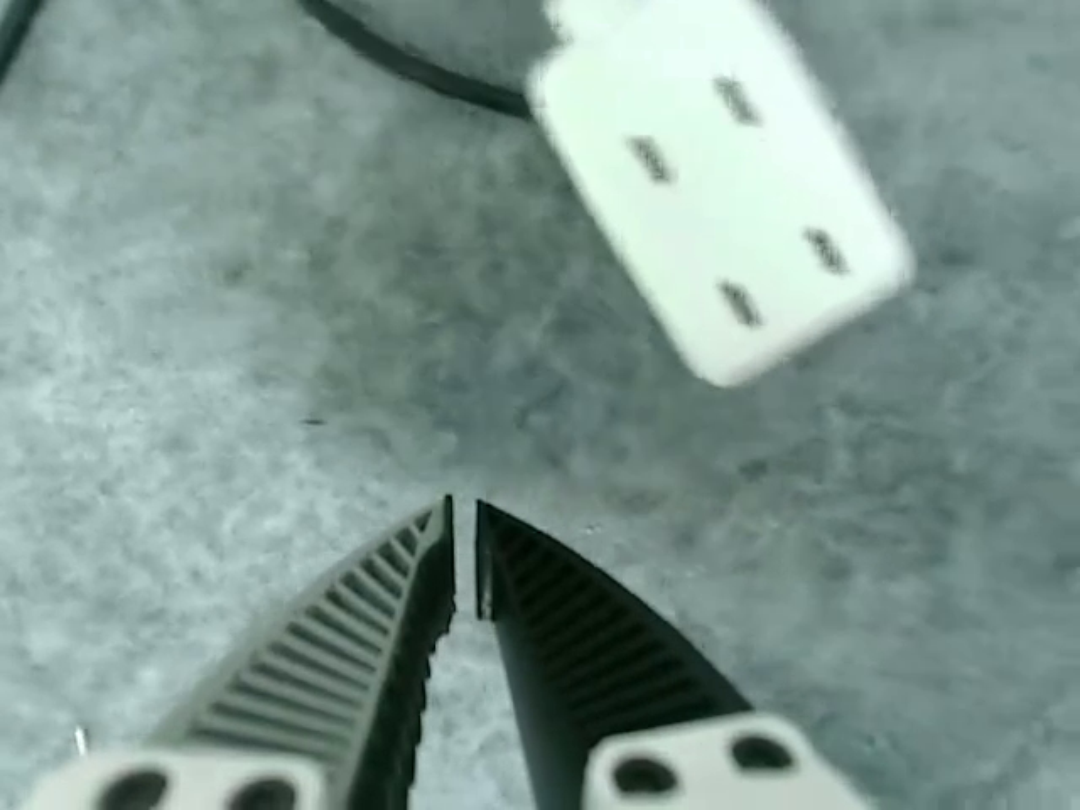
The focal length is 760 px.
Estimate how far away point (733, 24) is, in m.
0.091
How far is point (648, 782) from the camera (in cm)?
7.3
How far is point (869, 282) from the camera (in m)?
0.096
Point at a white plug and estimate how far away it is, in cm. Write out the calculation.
Pixel: (699, 142)
Edges: (605, 230), (826, 100)
Size in the image = sqrt((826 - 605)**2 + (230 - 100)**2) = 256 px
Real size ~ 3.0 cm
Depth = focal length * real size / size in the image = 760 * 3.0 / 256 = 8.9 cm
